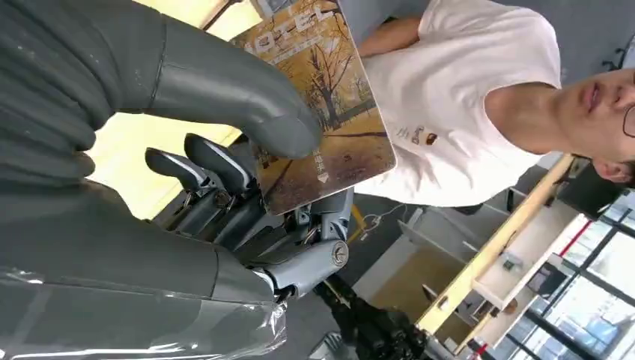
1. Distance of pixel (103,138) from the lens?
44.3 cm from the camera.
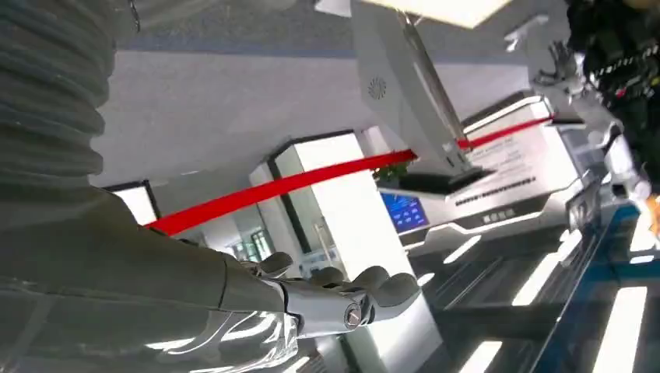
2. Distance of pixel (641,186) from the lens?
144.7 cm from the camera.
